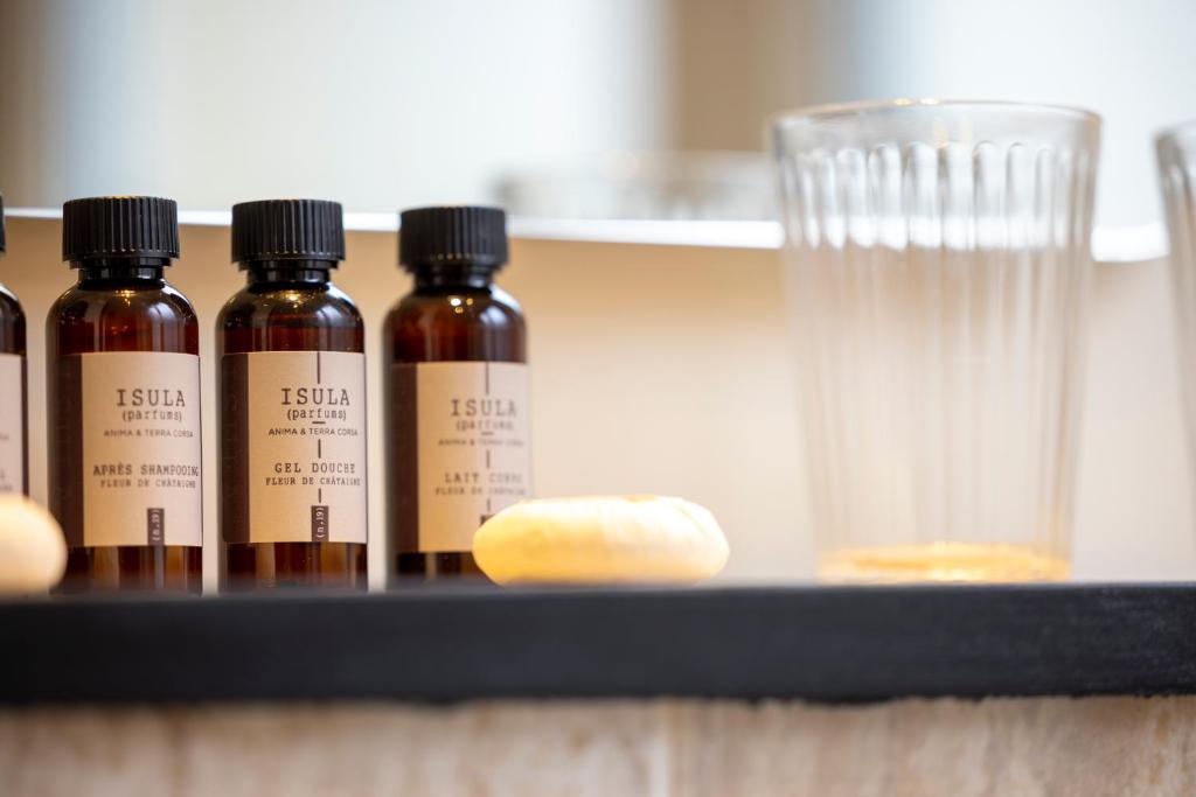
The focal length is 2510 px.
- the amber glass bottle at x=125, y=402 span across: 0.032 m
- the clear glass at x=940, y=330 maximum length: 0.115 m
- the clear glass at x=940, y=330 width (real): 0.069 m
- approx. length of the glass rim at x=919, y=104: 0.081 m
- true length of the black bottle cap at x=287, y=231: 0.025 m
